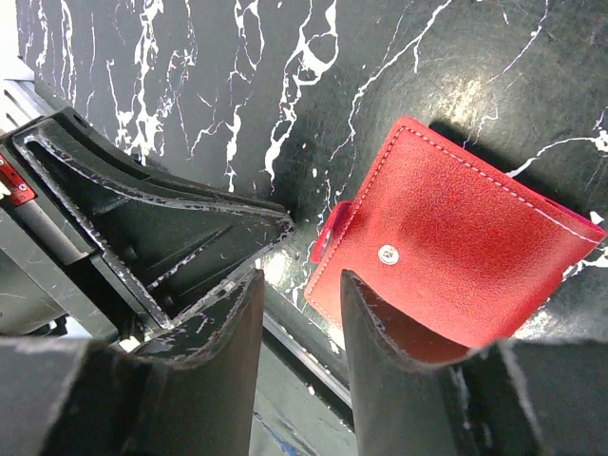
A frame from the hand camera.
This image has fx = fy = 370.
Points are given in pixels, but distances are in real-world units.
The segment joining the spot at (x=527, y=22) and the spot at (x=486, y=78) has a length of 0.020 m.
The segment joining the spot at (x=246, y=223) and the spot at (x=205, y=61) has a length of 0.116 m.
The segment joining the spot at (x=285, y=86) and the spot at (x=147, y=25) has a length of 0.133 m.
